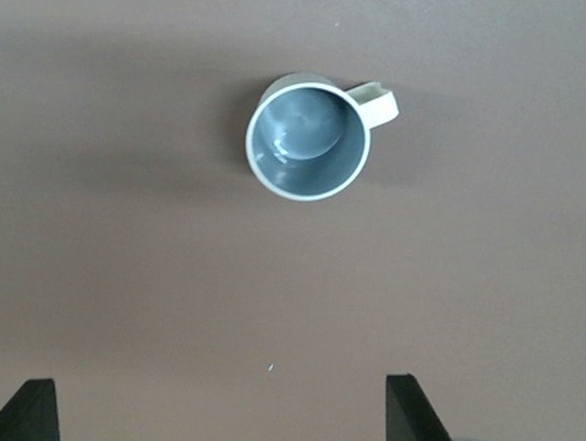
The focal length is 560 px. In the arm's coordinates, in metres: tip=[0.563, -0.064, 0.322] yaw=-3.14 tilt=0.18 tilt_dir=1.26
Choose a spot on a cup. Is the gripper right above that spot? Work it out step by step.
Cup: at (306, 143)
Spot straight below the gripper: (260, 170)
Error right in the picture: about 0.036 m
Error up in the picture: about 0.001 m
Picture right, in the arm's axes = (cos(yaw), sin(yaw)) = (cos(-3.14), sin(-3.14)) = (-1.000, -0.002)
Picture up, in the arm's axes = (-sin(yaw), cos(yaw)) = (0.002, -1.000)
Move = error right * picture right + error up * picture up = 0.036 * (-1.000, -0.002) + 0.001 * (0.002, -1.000) = (-0.036, -0.001) m
Target = tip + move = (0.563, -0.064) + (-0.036, -0.001) = (0.527, -0.065) m
Distance to move = sqrt((-0.036)^2 + (-0.001)^2) = 0.036 m
Lined up (within 0.02 m)? 0.036 >= 0.02, so no
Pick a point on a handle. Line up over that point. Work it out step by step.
Handle: at (377, 103)
Spot straight below the gripper: (260, 170)
Error right in the picture: about 0.081 m
Error up in the picture: about 0.047 m
Picture right, in the arm's axes = (cos(yaw), sin(yaw)) = (cos(-3.14), sin(-3.14)) = (-1.000, -0.002)
Picture up, in the arm's axes = (-sin(yaw), cos(yaw)) = (0.002, -1.000)
Move = error right * picture right + error up * picture up = 0.081 * (-1.000, -0.002) + 0.047 * (0.002, -1.000) = (-0.081, -0.047) m
Target = tip + move = (0.563, -0.064) + (-0.081, -0.047) = (0.482, -0.111) m
Distance to move = sqrt((-0.081)^2 + (-0.047)^2) = 0.094 m
Lined up before the move (within 0.02 m)? 0.094 >= 0.02, so no
